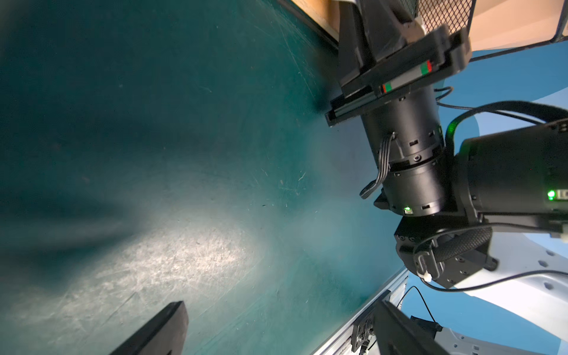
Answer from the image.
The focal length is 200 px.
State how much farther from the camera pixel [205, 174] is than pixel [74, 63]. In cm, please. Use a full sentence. Taking pixel [74, 63] as the reference, pixel [205, 174] is farther away by 5.0 cm.
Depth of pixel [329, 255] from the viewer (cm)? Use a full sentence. Looking through the camera, pixel [329, 255] is about 28.3 cm away.
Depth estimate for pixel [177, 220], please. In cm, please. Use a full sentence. The z-distance from the camera to pixel [177, 220] is 13.3 cm.
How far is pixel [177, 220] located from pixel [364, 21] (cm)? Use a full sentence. The straight-line distance between pixel [177, 220] and pixel [364, 21] is 18.0 cm.
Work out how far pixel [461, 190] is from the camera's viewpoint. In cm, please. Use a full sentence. The distance from the camera to pixel [461, 190] is 14.5 cm.
